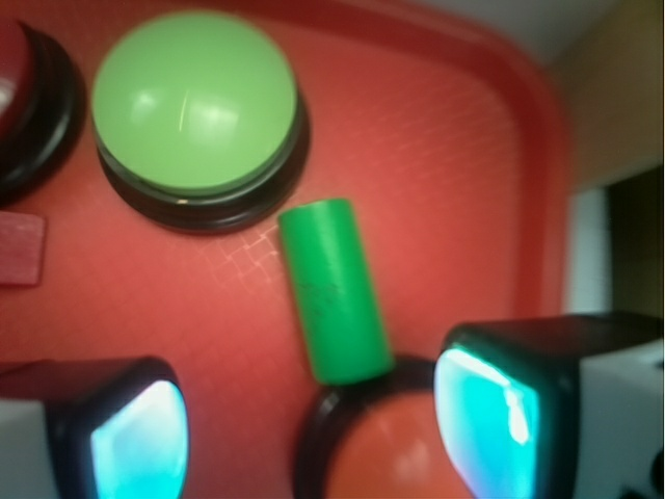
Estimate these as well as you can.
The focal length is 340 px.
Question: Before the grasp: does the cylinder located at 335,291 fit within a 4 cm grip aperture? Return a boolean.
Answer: true

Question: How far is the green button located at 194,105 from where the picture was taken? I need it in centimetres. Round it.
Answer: approximately 11 cm

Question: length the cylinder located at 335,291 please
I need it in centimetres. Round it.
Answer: approximately 6 cm

